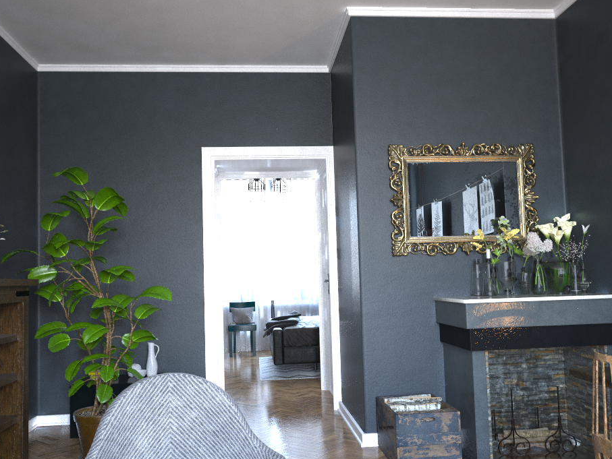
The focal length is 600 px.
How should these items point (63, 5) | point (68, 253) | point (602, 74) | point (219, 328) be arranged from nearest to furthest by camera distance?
point (602, 74), point (63, 5), point (68, 253), point (219, 328)

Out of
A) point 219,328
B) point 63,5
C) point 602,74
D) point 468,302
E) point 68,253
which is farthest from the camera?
point 219,328

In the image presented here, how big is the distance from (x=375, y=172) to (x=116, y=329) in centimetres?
255

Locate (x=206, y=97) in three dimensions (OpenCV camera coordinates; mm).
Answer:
(-866, -1147, 5224)

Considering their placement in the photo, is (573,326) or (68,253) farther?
(68,253)

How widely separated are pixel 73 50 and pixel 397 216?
292 cm

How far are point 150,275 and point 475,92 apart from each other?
296 centimetres

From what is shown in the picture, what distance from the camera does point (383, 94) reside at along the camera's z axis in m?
4.18

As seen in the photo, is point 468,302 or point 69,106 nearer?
point 468,302

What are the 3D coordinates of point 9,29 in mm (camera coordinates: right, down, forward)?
(-2153, -1456, 4403)

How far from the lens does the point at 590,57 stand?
3.90 metres

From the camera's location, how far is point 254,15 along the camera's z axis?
428cm

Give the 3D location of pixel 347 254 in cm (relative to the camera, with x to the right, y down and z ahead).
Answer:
(32, 19, 456)

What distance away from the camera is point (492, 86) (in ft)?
13.9

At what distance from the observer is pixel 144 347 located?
16.4ft

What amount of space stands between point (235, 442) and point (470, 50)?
3345 millimetres

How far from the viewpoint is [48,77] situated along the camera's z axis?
16.8 feet

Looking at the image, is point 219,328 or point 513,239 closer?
point 513,239

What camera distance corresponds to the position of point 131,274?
13.8ft

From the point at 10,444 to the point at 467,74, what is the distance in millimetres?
3804

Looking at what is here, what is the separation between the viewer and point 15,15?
4177 millimetres

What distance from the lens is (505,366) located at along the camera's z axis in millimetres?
4042

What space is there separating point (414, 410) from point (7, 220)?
317 centimetres
